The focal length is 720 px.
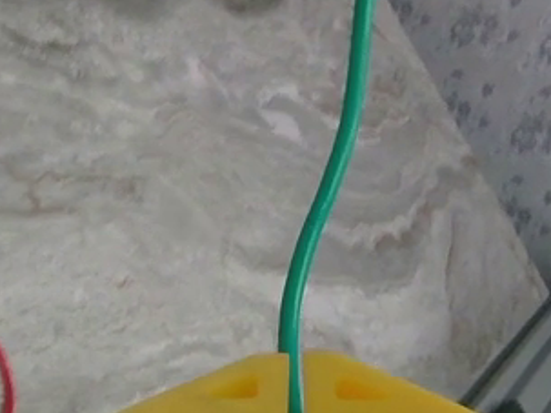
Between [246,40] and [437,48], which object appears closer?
[246,40]

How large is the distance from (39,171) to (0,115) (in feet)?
0.099

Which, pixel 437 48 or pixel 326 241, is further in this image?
pixel 437 48

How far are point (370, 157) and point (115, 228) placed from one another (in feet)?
0.742

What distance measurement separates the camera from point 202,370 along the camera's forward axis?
0.335m

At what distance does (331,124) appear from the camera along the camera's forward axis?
1.599 ft

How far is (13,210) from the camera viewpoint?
30.0cm

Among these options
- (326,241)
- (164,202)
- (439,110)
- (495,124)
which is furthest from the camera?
(495,124)

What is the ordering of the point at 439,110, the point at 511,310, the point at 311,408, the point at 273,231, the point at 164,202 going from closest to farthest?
the point at 311,408 < the point at 164,202 < the point at 273,231 < the point at 511,310 < the point at 439,110

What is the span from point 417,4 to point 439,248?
0.288 m

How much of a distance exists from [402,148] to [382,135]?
0.022 m

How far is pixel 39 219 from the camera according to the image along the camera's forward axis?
30.7 centimetres

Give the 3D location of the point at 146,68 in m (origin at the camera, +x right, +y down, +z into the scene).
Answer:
(-0.071, -0.076, 0.386)

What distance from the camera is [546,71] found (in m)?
0.632

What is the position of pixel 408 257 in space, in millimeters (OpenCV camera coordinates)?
(89, 34, 486)

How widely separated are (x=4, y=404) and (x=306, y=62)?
0.311 metres

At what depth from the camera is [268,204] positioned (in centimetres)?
41.0

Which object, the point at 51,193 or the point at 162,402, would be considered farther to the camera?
the point at 51,193

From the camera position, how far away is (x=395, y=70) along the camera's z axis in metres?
0.586

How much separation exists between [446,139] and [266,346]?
30.0cm

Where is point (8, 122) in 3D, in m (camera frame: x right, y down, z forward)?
(-0.118, -0.037, 0.314)

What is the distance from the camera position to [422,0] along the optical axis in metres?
0.684

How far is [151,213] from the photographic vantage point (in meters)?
0.350
